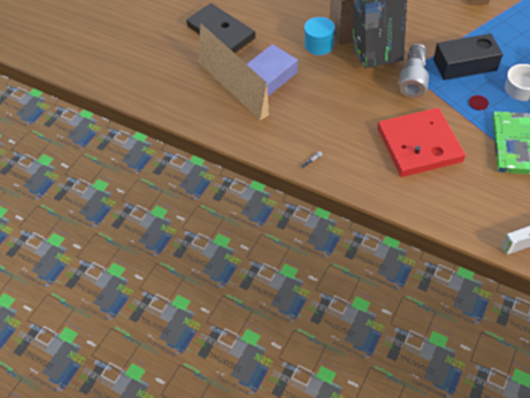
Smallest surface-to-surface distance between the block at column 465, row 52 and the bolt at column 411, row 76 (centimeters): 1 centimeter
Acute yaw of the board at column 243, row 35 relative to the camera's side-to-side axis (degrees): 44°
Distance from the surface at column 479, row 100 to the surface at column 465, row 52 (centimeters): 6 centimeters
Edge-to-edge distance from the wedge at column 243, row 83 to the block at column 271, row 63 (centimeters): 1 centimeter
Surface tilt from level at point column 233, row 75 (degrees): 77°
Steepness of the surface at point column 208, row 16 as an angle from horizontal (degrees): 0°
